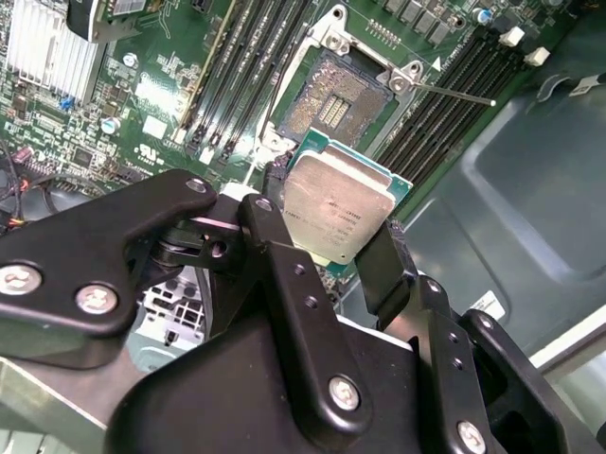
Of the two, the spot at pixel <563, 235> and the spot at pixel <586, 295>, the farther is the spot at pixel <563, 235>.
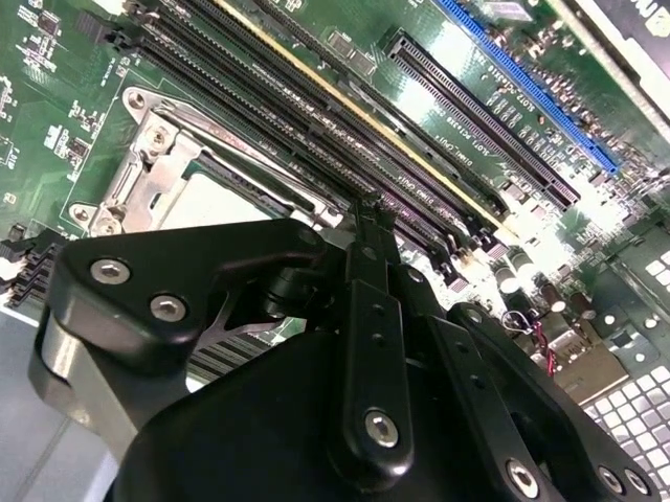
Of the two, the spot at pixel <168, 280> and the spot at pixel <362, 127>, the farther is the spot at pixel <362, 127>.
